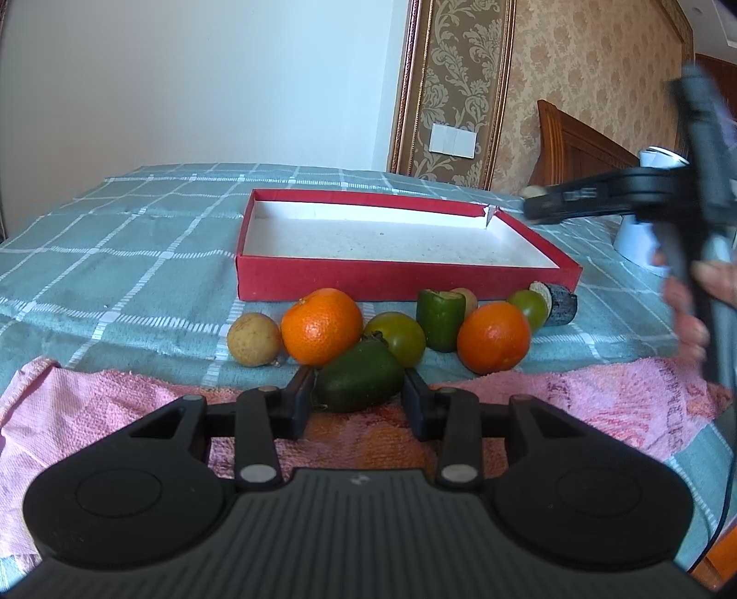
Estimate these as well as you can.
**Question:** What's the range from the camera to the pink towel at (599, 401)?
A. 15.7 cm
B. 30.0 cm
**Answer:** A. 15.7 cm

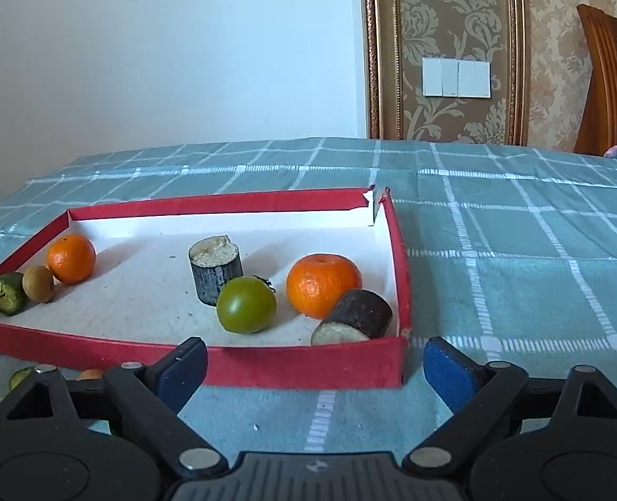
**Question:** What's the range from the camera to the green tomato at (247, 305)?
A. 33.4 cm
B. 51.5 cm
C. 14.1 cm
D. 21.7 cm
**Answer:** D. 21.7 cm

